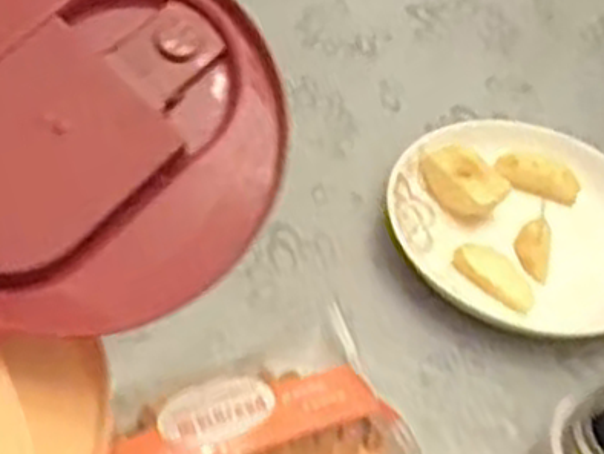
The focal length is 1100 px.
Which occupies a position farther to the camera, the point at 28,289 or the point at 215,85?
the point at 215,85

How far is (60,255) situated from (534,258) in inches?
17.73

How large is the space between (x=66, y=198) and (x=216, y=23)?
0.291ft

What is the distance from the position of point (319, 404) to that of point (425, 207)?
226 mm

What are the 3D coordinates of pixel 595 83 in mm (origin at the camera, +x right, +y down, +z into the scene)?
(237, -118, 936)

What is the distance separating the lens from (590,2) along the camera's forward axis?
99.6 centimetres

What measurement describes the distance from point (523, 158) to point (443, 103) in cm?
9.7

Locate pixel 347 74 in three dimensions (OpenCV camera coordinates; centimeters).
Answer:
(3.5, -12.2, 88.8)

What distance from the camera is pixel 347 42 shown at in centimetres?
92.4

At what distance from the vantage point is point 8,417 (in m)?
0.353

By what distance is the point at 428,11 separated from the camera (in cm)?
95.8

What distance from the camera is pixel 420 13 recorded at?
3.141 feet

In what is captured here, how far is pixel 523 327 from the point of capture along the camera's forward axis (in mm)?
723

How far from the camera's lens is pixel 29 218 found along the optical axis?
370 mm

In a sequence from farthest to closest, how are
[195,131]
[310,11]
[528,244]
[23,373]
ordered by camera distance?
[310,11] → [528,244] → [195,131] → [23,373]

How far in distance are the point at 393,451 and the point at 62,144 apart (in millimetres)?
314

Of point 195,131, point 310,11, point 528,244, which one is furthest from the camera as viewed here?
point 310,11

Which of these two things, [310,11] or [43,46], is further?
[310,11]

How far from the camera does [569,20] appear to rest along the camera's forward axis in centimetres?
97.9

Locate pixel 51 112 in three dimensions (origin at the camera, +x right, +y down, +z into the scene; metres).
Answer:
(-0.088, -0.040, 0.379)

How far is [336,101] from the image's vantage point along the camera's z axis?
0.849m

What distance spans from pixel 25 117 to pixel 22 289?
6.2cm
